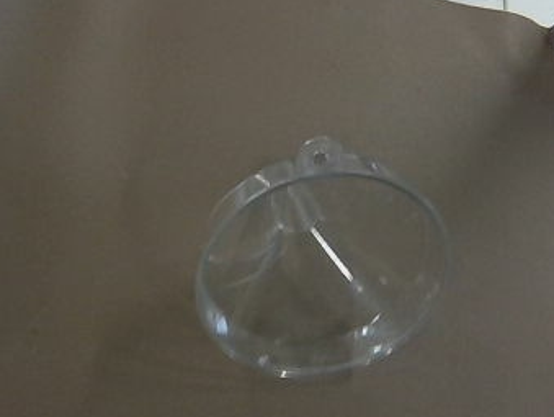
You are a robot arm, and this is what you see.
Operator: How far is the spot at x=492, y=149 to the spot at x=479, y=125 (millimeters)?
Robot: about 18 millimeters
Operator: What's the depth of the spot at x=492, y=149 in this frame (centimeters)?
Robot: about 47.8 centimeters
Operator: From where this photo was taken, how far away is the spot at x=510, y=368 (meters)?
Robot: about 0.409 meters
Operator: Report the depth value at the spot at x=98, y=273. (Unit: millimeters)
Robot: about 366 millimeters
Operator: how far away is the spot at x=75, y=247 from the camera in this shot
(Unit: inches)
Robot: about 14.5 inches
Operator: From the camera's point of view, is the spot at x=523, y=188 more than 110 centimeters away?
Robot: no
